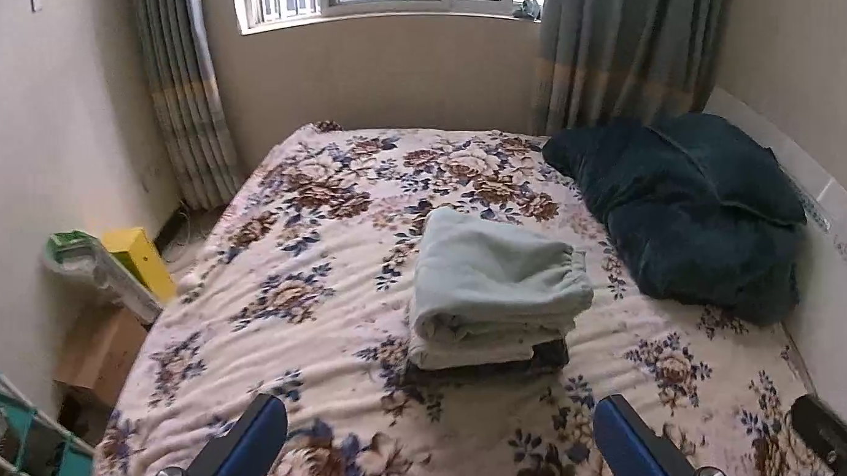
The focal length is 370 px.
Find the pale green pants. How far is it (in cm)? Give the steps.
Position in the image: (497, 275)
Edges: (414, 283), (578, 314)
Size in pixels = sqrt((578 - 414)**2 + (314 - 283)**2) = 167 px
Real size ~ 25.8 cm
Distance from the camera = focal length * real size / size in pixels = 370 * 25.8 / 167 = 57.2 cm
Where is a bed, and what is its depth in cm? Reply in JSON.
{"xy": [325, 337], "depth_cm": 73.5}
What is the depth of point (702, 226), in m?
0.77
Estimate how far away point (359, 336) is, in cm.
73.9
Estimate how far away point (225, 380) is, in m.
0.66
